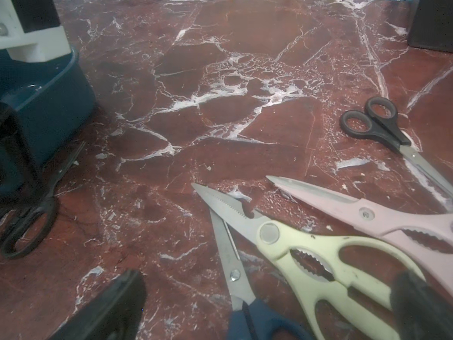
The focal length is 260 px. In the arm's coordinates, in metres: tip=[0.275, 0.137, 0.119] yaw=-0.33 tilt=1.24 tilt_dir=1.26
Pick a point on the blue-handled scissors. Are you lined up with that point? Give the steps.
Blue-handled scissors: pixel (255, 323)
Spot straight below the gripper: (277, 339)
Gap right in the picture ≈ -0.014 m
Gap up in the picture ≈ 0.007 m
Picture right, in the arm's axes = (cos(yaw), sin(yaw)) = (cos(-0.33), sin(-0.33)) = (0.946, -0.324)
Picture up, in the arm's axes = (-sin(yaw), cos(yaw)) = (0.324, 0.946)
Move = gap right * picture right + gap up * picture up = -0.014 * (0.946, -0.324) + 0.007 * (0.324, 0.946) = (-0.011, 0.011) m
New position = tip + move = (0.275, 0.137) + (-0.011, 0.011) = (0.264, 0.148) m
Length of the move = sqrt((-0.011)^2 + 0.011^2) = 0.016 m
Lined up (within 0.02 m)? 0.016 < 0.02, so yes
